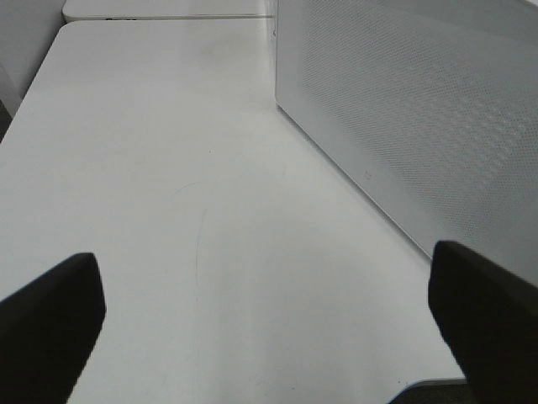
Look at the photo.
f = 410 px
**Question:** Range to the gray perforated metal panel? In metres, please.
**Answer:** Maybe 0.324 m.

